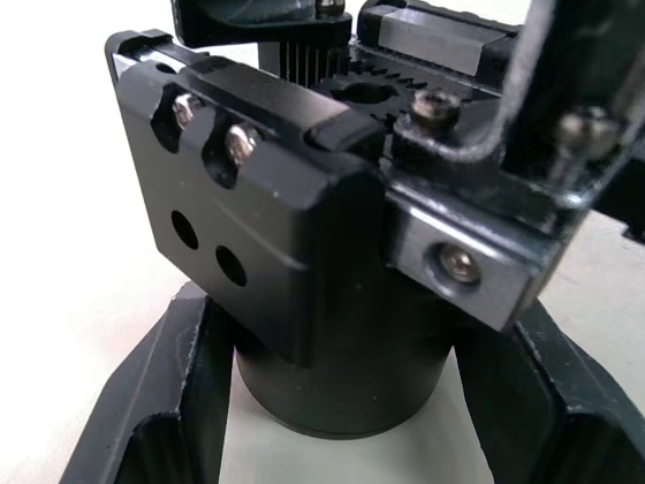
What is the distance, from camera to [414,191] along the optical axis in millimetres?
52

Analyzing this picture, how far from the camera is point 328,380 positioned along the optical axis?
7.2cm

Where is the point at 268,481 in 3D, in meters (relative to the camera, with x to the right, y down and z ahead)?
(-0.010, 0.044, 0.082)

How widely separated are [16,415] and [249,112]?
81 millimetres

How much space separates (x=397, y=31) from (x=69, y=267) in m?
0.099

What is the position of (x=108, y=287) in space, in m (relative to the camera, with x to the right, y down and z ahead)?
(-0.054, 0.011, 0.112)

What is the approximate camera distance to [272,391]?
79mm

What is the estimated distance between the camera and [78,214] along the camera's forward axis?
0.132 metres

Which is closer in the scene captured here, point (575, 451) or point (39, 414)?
point (575, 451)

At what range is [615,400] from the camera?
0.195 ft

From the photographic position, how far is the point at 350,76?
6.8 cm

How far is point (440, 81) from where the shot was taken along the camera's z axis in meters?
0.068

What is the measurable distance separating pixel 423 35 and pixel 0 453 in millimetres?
105

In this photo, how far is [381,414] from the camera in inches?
3.13

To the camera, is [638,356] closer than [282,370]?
No

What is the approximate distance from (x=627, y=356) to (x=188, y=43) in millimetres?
114

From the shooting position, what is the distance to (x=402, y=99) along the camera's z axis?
0.208 feet

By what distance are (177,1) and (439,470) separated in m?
0.092

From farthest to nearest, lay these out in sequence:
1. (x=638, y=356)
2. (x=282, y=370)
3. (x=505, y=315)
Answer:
(x=638, y=356)
(x=282, y=370)
(x=505, y=315)

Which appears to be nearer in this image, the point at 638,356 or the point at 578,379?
the point at 578,379

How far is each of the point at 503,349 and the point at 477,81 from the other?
0.040m

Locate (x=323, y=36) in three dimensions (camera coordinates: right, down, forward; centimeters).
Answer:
(0.0, -3.2, 7.0)

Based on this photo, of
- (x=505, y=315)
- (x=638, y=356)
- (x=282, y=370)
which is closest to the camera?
(x=505, y=315)
